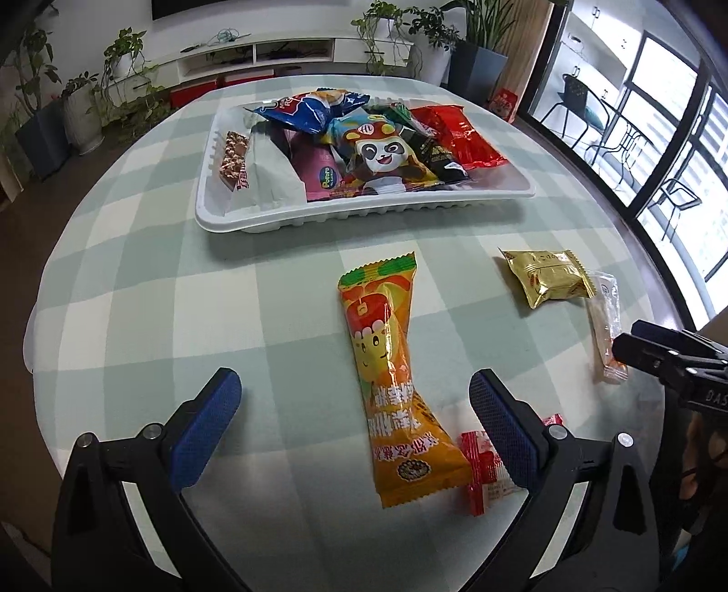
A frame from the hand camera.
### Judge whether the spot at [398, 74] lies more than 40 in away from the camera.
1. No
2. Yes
2

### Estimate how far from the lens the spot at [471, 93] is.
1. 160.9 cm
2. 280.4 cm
1

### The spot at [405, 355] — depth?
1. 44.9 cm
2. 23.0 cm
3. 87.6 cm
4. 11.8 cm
4

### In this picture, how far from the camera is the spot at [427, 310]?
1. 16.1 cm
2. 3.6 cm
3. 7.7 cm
1

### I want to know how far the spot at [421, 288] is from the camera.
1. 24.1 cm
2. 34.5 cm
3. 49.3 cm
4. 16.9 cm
4

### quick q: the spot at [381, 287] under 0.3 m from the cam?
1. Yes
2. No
1

